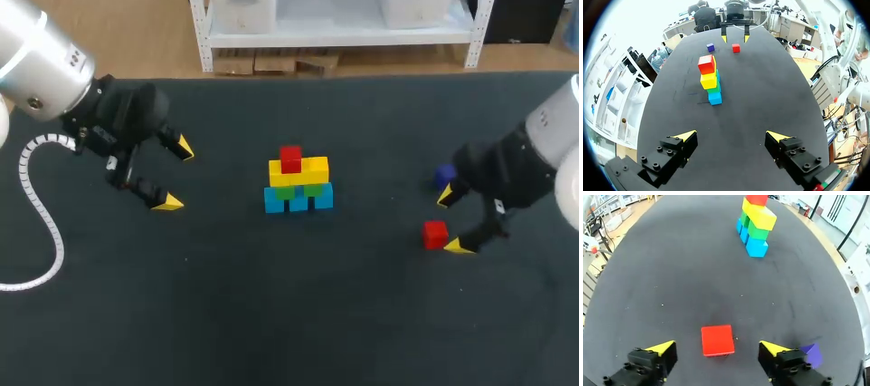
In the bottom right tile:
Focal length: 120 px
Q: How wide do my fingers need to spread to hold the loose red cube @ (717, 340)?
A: 31 mm
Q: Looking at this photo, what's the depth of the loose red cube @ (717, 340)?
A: 116 mm
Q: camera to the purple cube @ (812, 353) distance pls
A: 113 mm
